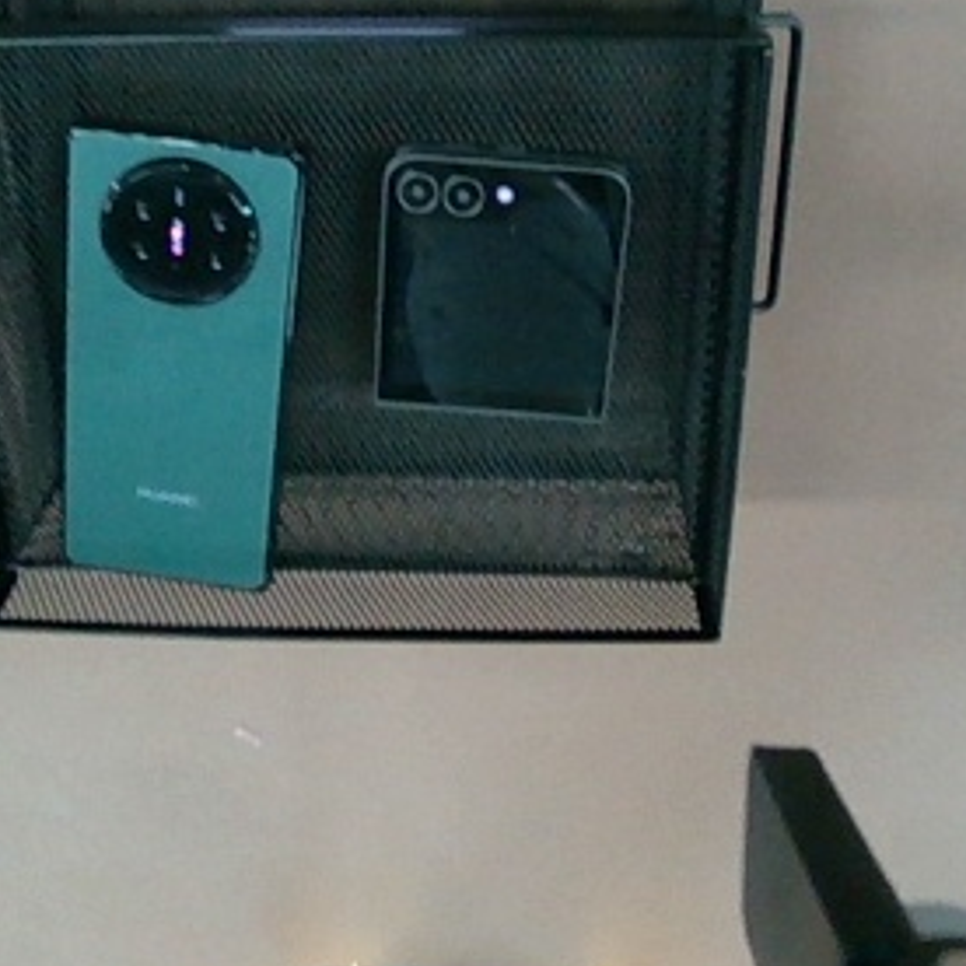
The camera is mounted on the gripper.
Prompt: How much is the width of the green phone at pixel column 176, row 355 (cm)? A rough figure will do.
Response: 7 cm or so.

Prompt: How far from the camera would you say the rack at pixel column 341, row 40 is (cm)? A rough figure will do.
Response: Approximately 37 cm.

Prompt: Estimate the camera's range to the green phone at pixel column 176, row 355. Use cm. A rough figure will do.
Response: 42 cm, roughly.

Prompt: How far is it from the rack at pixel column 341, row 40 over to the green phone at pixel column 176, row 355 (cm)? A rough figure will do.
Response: Somewhere around 12 cm.

